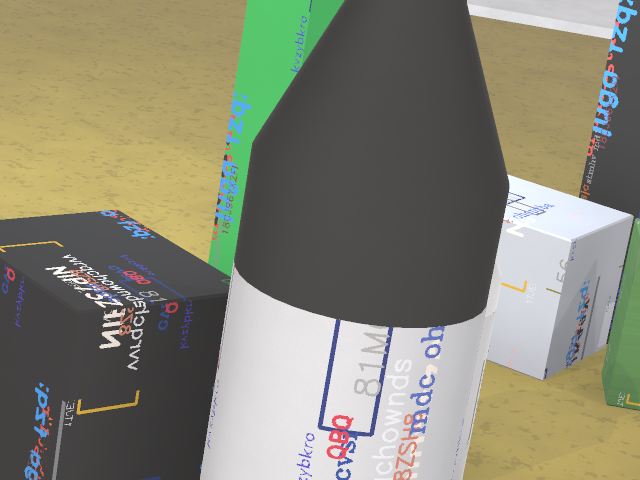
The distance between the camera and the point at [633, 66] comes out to one thousand four millimetres.
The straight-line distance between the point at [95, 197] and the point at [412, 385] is five hundred sixty-nine millimetres.
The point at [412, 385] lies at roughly five hundred eighty-four millimetres from the camera.
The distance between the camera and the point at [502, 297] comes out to nine hundred seventy-six millimetres.
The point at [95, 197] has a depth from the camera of one thousand one hundred thirty millimetres.
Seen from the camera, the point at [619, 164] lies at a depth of one thousand seventeen millimetres.
